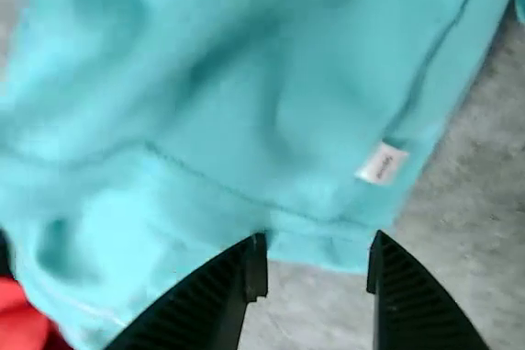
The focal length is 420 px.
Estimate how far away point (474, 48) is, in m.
0.129
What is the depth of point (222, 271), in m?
0.113
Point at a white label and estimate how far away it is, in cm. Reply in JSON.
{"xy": [383, 163], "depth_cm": 13.8}
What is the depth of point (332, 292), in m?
0.185
